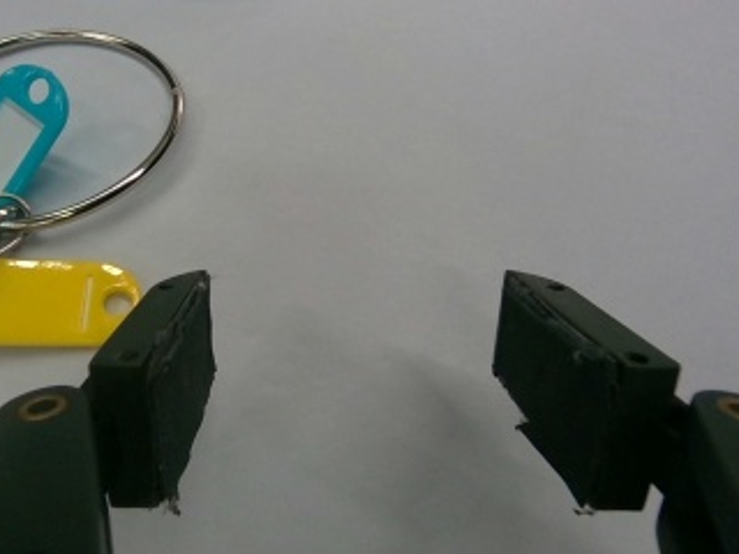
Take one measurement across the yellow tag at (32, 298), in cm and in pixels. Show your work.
Physical size ≈ 2.2 cm
Opposite edges: (32, 261), (32, 347)
Size in pixels = 347 − 261 = 86 px
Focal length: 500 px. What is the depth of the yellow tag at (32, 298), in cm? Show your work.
Distance from the camera = focal length × physical size / size in pixels = 500 × 2.2 / 86 = 12.8 cm
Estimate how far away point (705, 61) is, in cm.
19.5
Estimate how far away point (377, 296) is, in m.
0.135
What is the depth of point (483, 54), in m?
0.189
